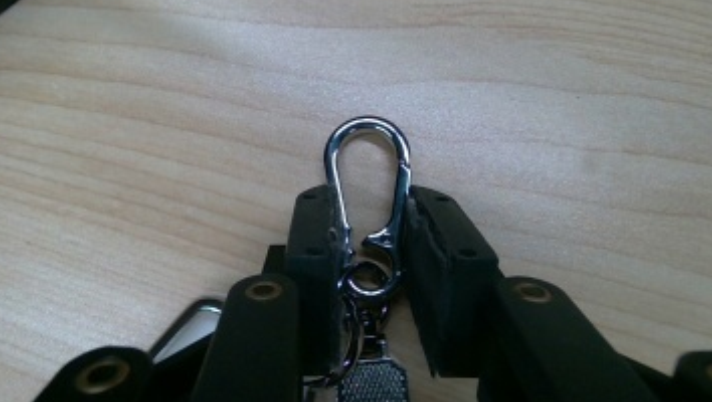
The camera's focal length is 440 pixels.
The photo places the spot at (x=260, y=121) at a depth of 11.4 centimetres.
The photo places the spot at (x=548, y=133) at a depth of 11.7 centimetres.
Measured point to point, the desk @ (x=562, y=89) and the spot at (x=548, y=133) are 1.3 centimetres apart.
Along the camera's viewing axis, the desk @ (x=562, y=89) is 11.9 centimetres out.
